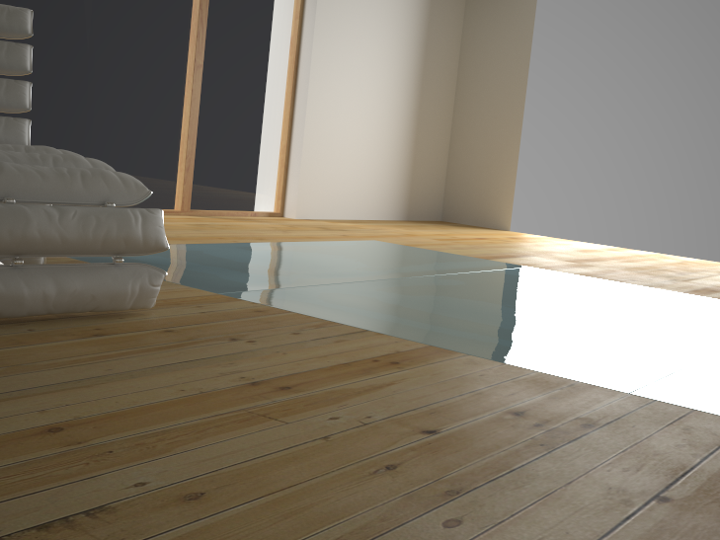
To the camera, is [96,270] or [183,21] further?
[183,21]

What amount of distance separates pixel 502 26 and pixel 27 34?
5169 mm

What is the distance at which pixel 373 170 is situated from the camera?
7330 mm

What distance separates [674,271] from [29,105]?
3959 mm

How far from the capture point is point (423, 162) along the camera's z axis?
7915 millimetres

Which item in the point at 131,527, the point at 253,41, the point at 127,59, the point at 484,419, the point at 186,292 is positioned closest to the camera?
the point at 131,527

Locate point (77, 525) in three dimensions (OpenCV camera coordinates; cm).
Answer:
(-36, 33, 115)

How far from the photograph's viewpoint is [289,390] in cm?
188

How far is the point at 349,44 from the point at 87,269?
15.8 ft

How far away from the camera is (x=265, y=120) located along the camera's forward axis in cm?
642

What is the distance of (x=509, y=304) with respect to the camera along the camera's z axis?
3417 millimetres

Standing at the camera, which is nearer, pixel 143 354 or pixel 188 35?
pixel 143 354

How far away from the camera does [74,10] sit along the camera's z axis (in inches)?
198

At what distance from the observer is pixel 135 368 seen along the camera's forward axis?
194cm

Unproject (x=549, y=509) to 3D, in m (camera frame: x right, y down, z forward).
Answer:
(0.29, 0.37, 1.35)

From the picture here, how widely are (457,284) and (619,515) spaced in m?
2.51

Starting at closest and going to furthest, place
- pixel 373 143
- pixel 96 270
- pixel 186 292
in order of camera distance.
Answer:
pixel 96 270
pixel 186 292
pixel 373 143

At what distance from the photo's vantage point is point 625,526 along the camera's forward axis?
1.31m

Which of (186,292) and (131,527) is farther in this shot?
(186,292)

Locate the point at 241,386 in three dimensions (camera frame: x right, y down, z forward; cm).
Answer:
(-25, 24, 188)

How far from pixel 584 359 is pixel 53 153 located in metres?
1.69

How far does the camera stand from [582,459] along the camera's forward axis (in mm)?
1606

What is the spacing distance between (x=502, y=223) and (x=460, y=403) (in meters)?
6.16
